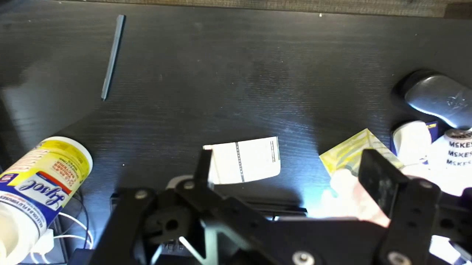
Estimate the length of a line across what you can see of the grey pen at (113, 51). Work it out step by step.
True span ≈ 15.4 cm
Opposite edges: (104, 100), (121, 14)
Apparent span = √((121 - 104)² + (100 - 14)²) = 88 px
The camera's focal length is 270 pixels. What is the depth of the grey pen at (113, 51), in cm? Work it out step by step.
Distance from the camera = focal length · true span / apparent span = 270 · 15.4 / 88 = 47.2 cm
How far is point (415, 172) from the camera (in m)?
0.542
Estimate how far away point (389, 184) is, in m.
0.130
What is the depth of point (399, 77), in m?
0.497
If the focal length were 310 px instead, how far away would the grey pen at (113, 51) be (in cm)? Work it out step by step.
Distance from the camera = focal length · true span / apparent span = 310 · 15.4 / 88 = 54.2 cm
